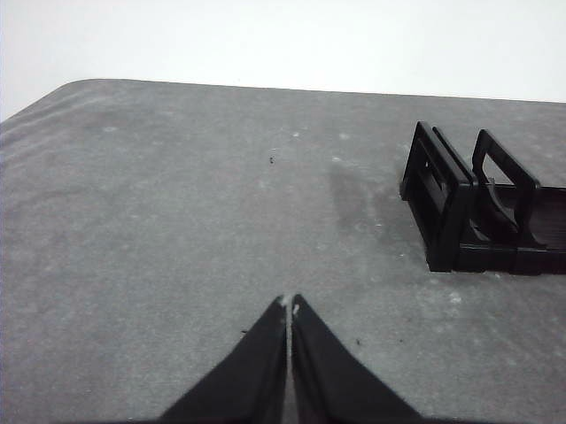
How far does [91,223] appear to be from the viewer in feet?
1.142

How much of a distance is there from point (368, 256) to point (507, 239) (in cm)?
11.2

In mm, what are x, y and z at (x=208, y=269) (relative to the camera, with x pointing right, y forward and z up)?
(-56, 305, -44)

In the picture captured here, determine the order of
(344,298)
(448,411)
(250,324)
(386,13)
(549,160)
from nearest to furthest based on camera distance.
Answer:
(448,411) < (250,324) < (344,298) < (549,160) < (386,13)

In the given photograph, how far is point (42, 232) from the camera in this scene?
33.5cm

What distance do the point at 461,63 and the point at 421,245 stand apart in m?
0.471

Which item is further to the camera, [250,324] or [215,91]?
[215,91]

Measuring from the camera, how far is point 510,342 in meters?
0.259

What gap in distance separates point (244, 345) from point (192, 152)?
1.327 feet

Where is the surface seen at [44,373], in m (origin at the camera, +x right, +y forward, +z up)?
(-0.133, 0.228, -0.091)

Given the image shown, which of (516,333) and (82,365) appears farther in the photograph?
(516,333)

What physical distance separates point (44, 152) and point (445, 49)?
606 millimetres

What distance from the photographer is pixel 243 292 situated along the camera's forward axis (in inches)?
11.24

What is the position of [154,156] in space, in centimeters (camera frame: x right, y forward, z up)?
(-14.6, 46.0, 6.3)

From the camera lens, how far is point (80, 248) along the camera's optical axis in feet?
1.050

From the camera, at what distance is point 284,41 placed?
2.167 feet

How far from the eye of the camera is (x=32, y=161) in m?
0.438

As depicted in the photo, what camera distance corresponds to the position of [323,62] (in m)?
0.677

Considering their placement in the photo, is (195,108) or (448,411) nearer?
(448,411)

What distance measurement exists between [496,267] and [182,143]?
362 millimetres

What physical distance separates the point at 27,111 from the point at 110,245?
35.4 cm

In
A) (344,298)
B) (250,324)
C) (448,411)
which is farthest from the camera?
(344,298)

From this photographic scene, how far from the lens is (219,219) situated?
36.1cm
